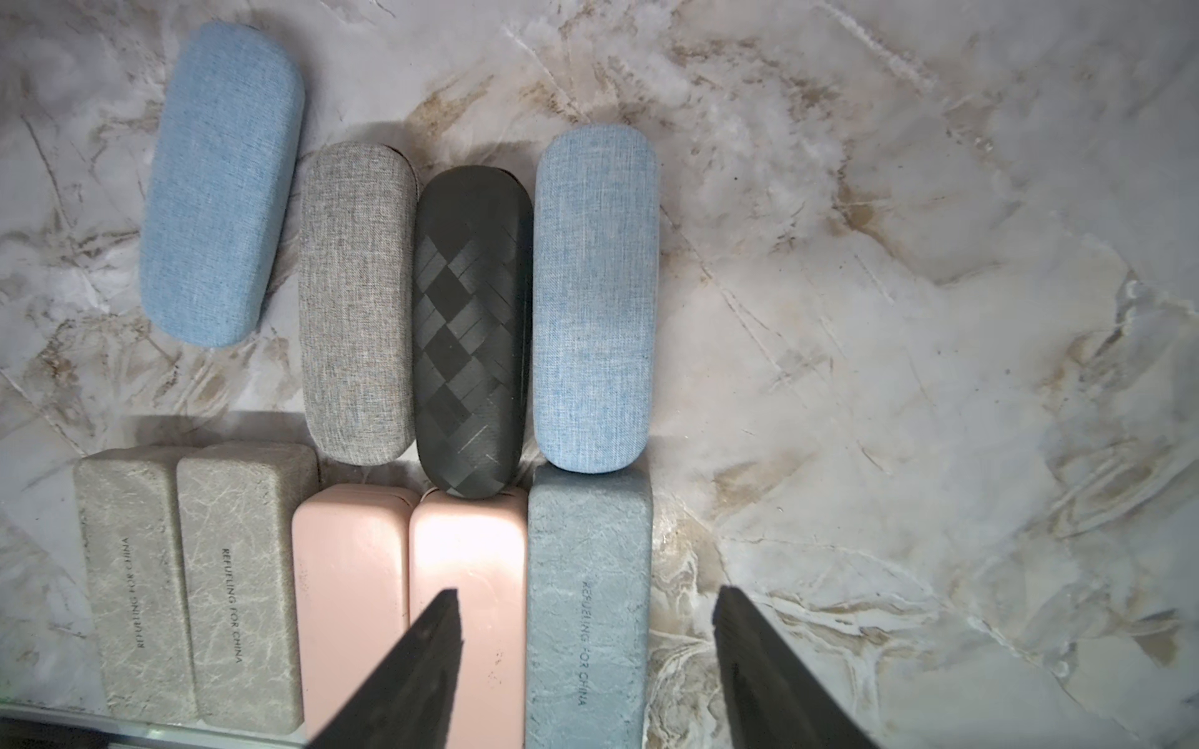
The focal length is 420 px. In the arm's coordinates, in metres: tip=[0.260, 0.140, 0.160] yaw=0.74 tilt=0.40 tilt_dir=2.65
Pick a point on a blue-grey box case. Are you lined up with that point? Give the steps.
Blue-grey box case: pixel (587, 615)
Where the gripper would land: (625, 460)
Offset right in the image ≈ -0.018 m
Offset up in the image ≈ -0.077 m
Image right, in the arm's axes = (cos(yaw), sin(yaw)) = (cos(0.74), sin(0.74)) = (0.738, 0.674)
Image up, in the arm's axes = (-sin(yaw), cos(yaw)) = (-0.674, 0.738)
Move = offset right × image right + offset up × image up = -0.018 × (0.738, 0.674) + (-0.077) × (-0.674, 0.738) = (0.039, -0.069) m
Goal = tip + move = (0.260, 0.140) + (0.039, -0.069) = (0.299, 0.071) m
Distance to move = √(0.039² + (-0.069)²) = 0.079 m
Lined up (within 0.02 m)? 0.079 ≥ 0.02, so no
